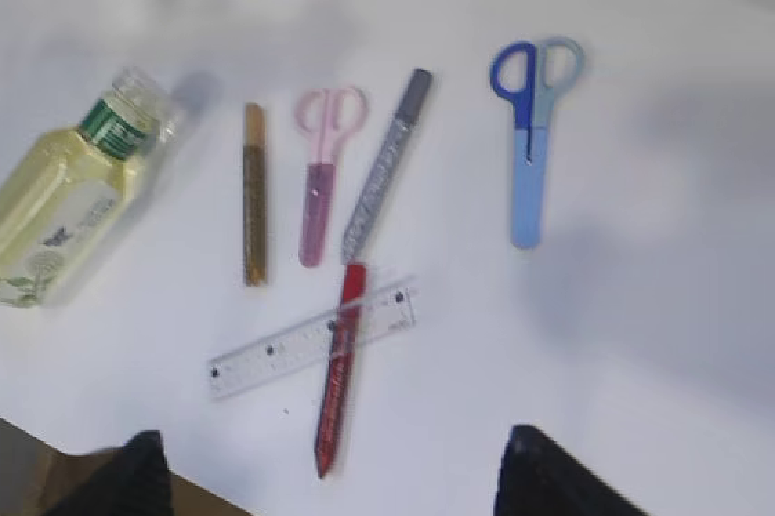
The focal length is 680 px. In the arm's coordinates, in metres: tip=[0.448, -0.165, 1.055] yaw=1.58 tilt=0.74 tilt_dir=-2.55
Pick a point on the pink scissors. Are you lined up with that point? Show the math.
Pink scissors: pixel (325, 130)
Spot straight below the gripper: (553, 428)
Gap right in the picture: about -0.136 m
Gap up in the picture: about 0.200 m
Picture right, in the arm's axes = (cos(yaw), sin(yaw)) = (cos(1.58), sin(1.58)) = (-0.009, 1.000)
Picture up, in the arm's axes = (-sin(yaw), cos(yaw)) = (-1.000, -0.009)
Move = gap right * picture right + gap up * picture up = -0.136 * (-0.009, 1.000) + 0.200 * (-1.000, -0.009) = (-0.199, -0.138) m
Target = tip + move = (0.448, -0.165) + (-0.199, -0.138) = (0.249, -0.303) m
Distance to move = sqrt((-0.199)^2 + (-0.138)^2) = 0.242 m
Lined up (within 0.02 m)? 0.242 >= 0.02, so no
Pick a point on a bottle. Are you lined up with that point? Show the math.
Bottle: pixel (79, 175)
Spot straight below the gripper: (553, 428)
Gap right in the picture: about -0.316 m
Gap up in the picture: about 0.186 m
Picture right, in the arm's axes = (cos(yaw), sin(yaw)) = (cos(1.58), sin(1.58)) = (-0.009, 1.000)
Picture up, in the arm's axes = (-sin(yaw), cos(yaw)) = (-1.000, -0.009)
Move = gap right * picture right + gap up * picture up = -0.316 * (-0.009, 1.000) + 0.186 * (-1.000, -0.009) = (-0.183, -0.318) m
Target = tip + move = (0.448, -0.165) + (-0.183, -0.318) = (0.265, -0.483) m
Distance to move = sqrt((-0.183)^2 + (-0.318)^2) = 0.367 m
Lined up (within 0.02 m)? 0.367 >= 0.02, so no
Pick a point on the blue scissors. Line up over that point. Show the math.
Blue scissors: pixel (533, 100)
Spot straight below the gripper: (553, 428)
Gap right in the picture: about 0.002 m
Gap up in the picture: about 0.186 m
Picture right, in the arm's axes = (cos(yaw), sin(yaw)) = (cos(1.58), sin(1.58)) = (-0.009, 1.000)
Picture up, in the arm's axes = (-sin(yaw), cos(yaw)) = (-1.000, -0.009)
Move = gap right * picture right + gap up * picture up = 0.002 * (-0.009, 1.000) + 0.186 * (-1.000, -0.009) = (-0.186, 0.000) m
Target = tip + move = (0.448, -0.165) + (-0.186, 0.000) = (0.262, -0.165) m
Distance to move = sqrt((-0.186)^2 + 0.000^2) = 0.186 m
Already lined up (within 0.02 m)? 0.186 >= 0.02, so no
